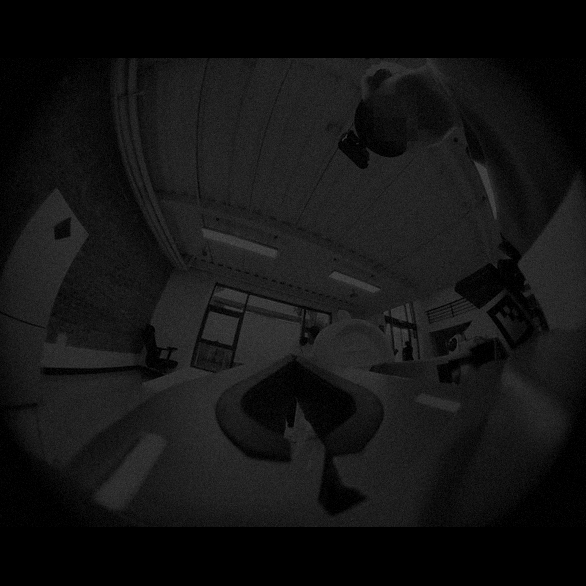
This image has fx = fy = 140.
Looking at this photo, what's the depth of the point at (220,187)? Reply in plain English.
The distance between the lens and the point at (220,187) is 4.8 feet.
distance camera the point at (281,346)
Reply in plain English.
The depth of the point at (281,346) is 11.5 feet.
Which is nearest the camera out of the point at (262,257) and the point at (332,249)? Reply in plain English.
Measured from the camera, the closer of the point at (262,257) and the point at (332,249) is the point at (332,249).
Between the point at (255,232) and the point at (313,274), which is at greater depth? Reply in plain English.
Of the two, the point at (255,232) and the point at (313,274), the farther is the point at (313,274).
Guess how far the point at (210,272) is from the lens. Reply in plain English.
The camera sees the point at (210,272) at a depth of 10.6 feet.
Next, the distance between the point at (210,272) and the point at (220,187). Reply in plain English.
The point at (210,272) and the point at (220,187) sit about 7.5 feet from each other.
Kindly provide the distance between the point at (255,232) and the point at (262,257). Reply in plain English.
The distance separating the point at (255,232) and the point at (262,257) is roughly 2.1 feet.
